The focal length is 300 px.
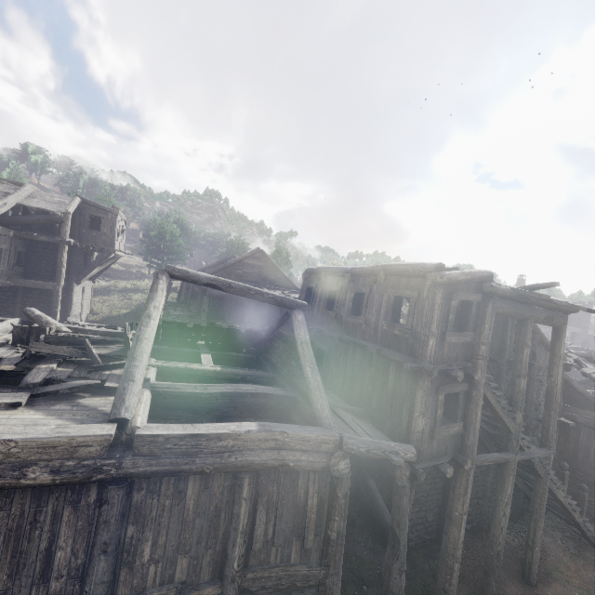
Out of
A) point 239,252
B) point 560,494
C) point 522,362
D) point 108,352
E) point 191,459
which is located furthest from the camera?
point 239,252

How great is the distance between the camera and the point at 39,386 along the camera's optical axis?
645cm

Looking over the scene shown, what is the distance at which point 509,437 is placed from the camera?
34.0 ft

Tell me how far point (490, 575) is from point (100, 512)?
1259 centimetres

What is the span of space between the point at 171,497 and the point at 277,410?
3.75 m

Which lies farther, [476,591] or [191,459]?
[476,591]

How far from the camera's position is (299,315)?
10836 mm

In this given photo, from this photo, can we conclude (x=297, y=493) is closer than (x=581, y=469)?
Yes

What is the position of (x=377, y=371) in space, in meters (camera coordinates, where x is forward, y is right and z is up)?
(10.20, 2.76, -2.53)

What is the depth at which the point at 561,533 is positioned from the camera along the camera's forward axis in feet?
46.5

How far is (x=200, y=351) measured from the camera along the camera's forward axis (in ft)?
39.2

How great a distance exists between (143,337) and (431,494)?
40.4 feet

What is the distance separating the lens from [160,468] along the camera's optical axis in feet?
18.0

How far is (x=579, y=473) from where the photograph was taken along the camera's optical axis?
53.5ft

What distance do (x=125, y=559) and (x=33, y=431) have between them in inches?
111

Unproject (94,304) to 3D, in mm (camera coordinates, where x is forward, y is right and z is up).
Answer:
(28484, -19449, -668)

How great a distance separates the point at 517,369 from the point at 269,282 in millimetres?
18843

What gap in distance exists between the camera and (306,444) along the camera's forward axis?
6.66 m

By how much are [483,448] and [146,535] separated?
13.5m

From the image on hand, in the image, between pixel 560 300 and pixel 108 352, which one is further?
pixel 560 300

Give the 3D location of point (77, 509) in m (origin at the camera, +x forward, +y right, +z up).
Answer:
(5.10, -3.77, -3.64)

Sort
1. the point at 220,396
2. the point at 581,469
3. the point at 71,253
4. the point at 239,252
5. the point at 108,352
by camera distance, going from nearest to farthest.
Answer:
the point at 220,396 → the point at 108,352 → the point at 581,469 → the point at 71,253 → the point at 239,252

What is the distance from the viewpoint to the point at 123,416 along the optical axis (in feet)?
18.7
